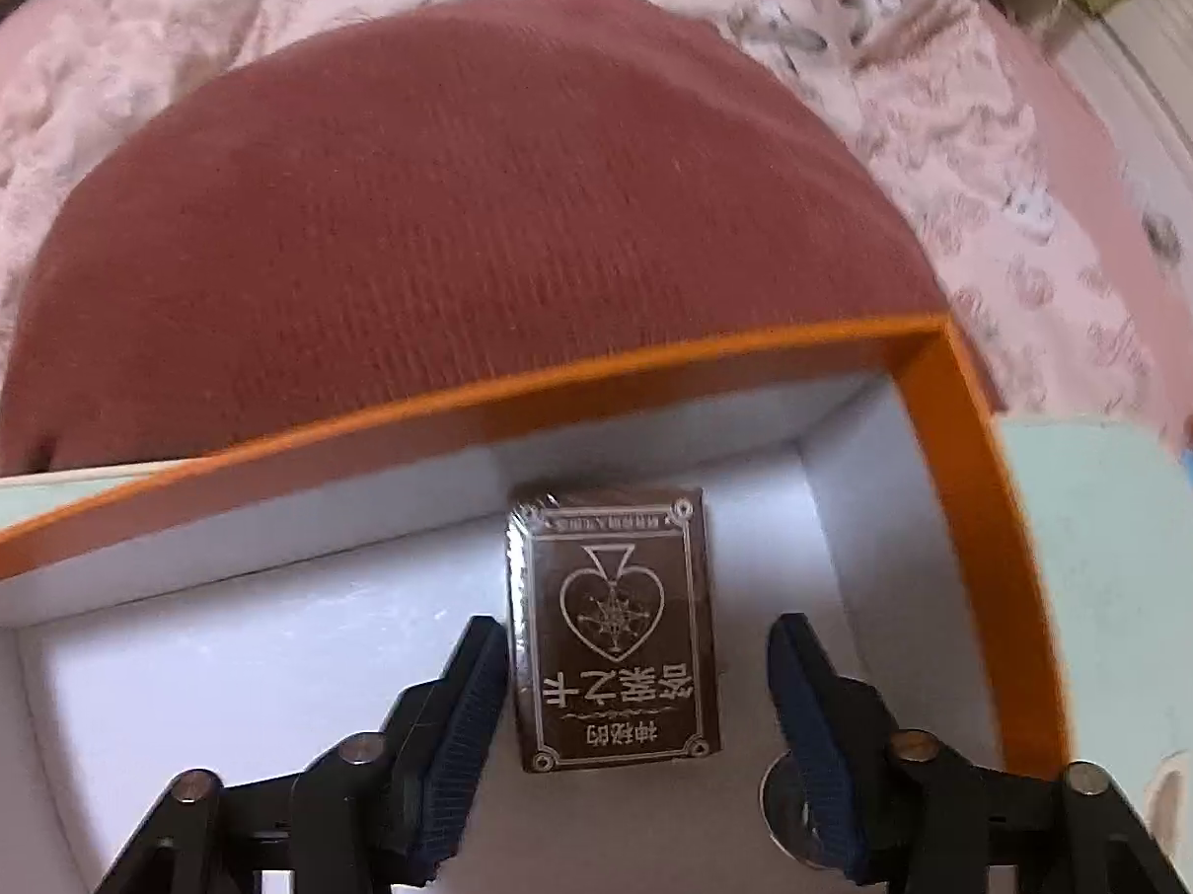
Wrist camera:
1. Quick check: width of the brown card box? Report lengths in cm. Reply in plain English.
It measures about 4.0 centimeters.
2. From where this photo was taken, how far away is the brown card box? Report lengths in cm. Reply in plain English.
Depth: 11.9 centimeters.
